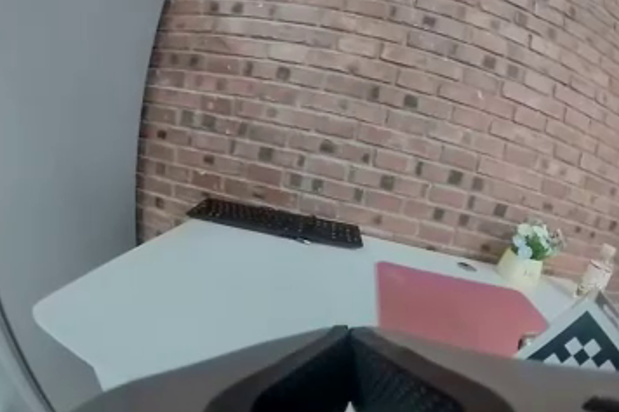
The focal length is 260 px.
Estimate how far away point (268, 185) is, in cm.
75.6
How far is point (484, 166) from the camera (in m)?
0.723
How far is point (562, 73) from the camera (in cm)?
64.1
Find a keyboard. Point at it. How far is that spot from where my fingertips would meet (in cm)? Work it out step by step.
Where the fingertips would meet: pixel (365, 322), depth ~ 11.0 cm
Keyboard: pixel (275, 223), depth ~ 63.9 cm
Forward = object depth - fingertip depth = 63.9 - 11.0 = 52.9 cm
Right of the fingertips ~ -18.7 cm
Down from the fingertips ~ -0.1 cm
Straight-line distance = sqrt(forward**2 + right**2 + down**2) = sqrt(52.9**2 + (-18.7)**2 + (-0.1)**2) = 56.1 cm
